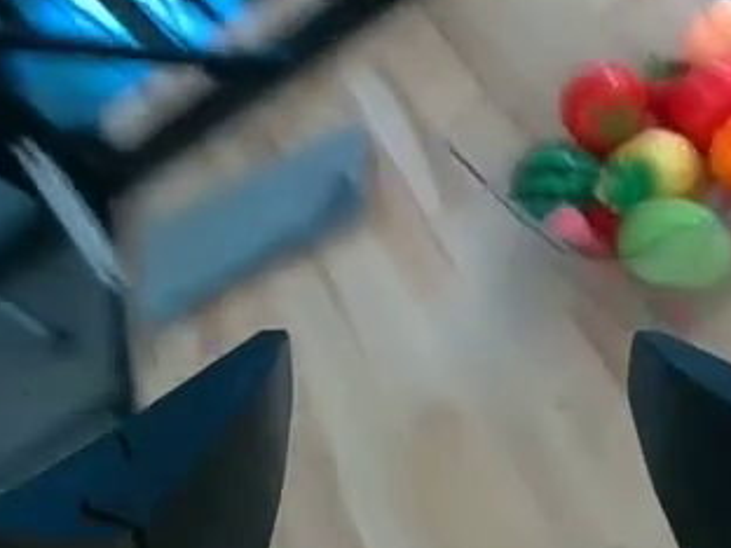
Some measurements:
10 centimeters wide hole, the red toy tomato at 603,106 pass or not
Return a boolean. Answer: true
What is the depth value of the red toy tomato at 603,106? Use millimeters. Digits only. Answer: 479
